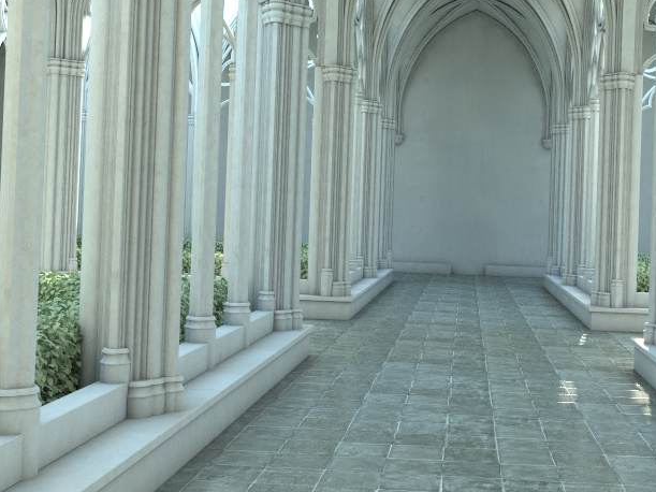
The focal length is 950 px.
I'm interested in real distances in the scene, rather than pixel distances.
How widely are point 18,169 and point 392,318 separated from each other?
37.0 feet

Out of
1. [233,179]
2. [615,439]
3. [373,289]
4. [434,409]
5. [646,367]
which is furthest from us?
[373,289]

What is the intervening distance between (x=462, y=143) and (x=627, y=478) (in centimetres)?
2201

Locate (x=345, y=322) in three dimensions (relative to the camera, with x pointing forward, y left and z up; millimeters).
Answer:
(14880, -276, -1186)

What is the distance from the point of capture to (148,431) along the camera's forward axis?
5911 mm

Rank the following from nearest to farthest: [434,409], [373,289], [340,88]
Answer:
[434,409] → [340,88] → [373,289]

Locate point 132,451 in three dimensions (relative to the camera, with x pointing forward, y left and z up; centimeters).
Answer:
(542, 107, -113)

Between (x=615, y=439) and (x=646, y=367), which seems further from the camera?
(x=646, y=367)

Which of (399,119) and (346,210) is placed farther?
(399,119)

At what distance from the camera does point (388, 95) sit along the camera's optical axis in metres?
23.3

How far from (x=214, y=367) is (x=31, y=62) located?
395 centimetres

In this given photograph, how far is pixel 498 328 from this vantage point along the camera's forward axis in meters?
14.7

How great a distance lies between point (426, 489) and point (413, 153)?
73.6 ft

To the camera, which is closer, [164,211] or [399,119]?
[164,211]

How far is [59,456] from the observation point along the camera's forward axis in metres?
5.27

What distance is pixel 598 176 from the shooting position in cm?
1495

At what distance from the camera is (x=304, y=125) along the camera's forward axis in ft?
36.0

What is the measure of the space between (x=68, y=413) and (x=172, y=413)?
3.83 ft

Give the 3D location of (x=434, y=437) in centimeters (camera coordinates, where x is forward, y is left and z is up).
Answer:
(738, -82, -148)

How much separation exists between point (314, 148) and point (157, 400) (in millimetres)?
9583

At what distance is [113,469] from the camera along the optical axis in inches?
200

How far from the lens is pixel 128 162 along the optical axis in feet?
20.3

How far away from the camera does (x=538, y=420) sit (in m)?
8.06
